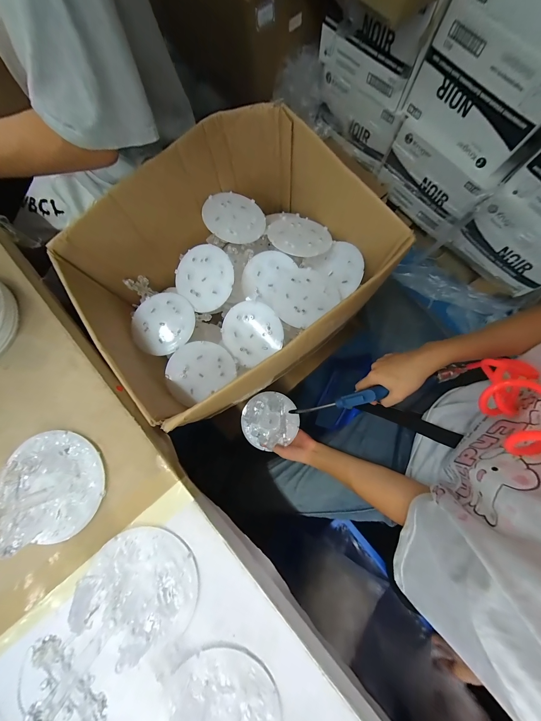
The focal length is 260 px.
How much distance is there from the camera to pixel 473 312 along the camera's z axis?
44.68 inches

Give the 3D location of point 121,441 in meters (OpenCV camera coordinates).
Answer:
(-0.195, 0.106, 0.342)

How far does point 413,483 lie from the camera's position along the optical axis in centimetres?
40.8

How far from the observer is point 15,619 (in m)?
0.313

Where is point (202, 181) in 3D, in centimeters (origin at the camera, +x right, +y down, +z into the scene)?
(-13.7, -36.0, 52.5)

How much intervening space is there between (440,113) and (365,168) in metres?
0.357

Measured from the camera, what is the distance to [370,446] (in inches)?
20.96

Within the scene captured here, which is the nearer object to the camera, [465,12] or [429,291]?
[465,12]

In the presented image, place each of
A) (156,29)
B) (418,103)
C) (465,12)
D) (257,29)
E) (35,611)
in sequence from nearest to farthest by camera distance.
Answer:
(35,611), (156,29), (465,12), (418,103), (257,29)

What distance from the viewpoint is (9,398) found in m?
0.360

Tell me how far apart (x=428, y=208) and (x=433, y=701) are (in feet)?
4.590

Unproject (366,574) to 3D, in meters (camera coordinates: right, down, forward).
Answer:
(0.221, 0.493, 0.599)

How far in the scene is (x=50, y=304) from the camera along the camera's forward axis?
382mm

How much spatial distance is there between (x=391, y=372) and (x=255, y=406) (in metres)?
0.308

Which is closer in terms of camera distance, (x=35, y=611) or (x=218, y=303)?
(x=35, y=611)

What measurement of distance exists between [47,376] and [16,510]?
172 mm

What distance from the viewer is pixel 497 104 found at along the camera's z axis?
71.7 centimetres

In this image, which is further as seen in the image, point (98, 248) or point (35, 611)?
point (98, 248)

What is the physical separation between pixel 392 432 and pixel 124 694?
581 millimetres

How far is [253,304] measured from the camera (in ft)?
1.621

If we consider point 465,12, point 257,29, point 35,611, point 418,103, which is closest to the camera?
point 35,611

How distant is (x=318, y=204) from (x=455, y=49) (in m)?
0.684

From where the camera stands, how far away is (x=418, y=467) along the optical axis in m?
0.450
